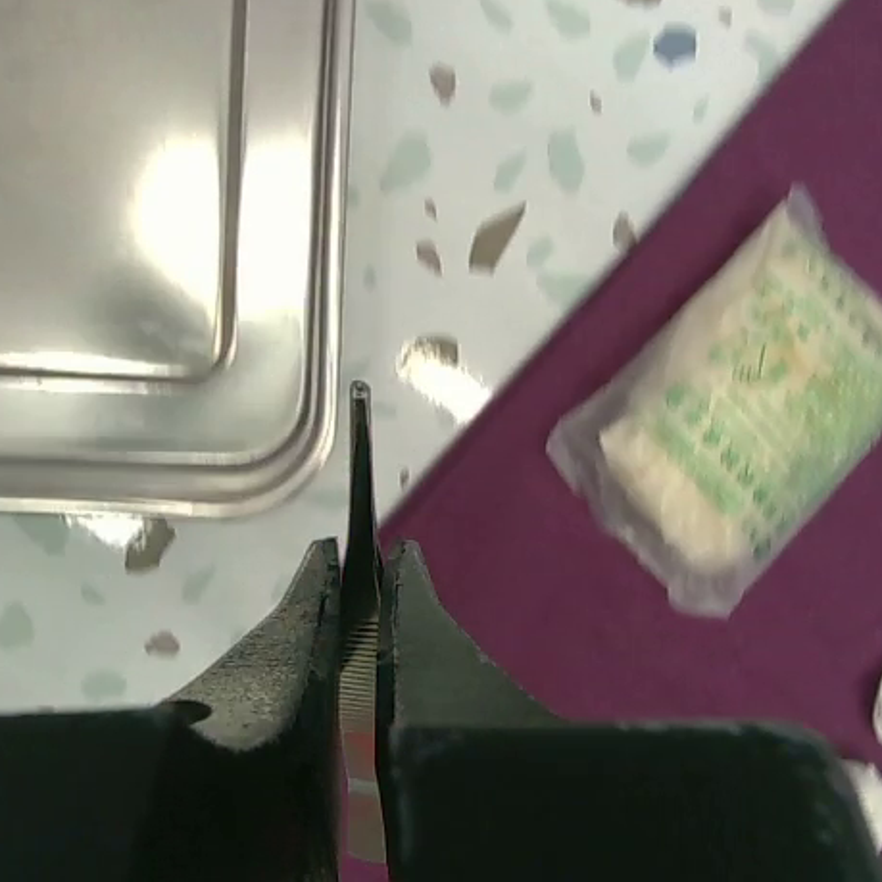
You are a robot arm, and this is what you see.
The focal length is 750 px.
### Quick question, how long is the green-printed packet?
0.117 metres

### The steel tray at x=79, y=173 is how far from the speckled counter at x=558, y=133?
0.154 metres

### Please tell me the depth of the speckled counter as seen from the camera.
0.250 metres

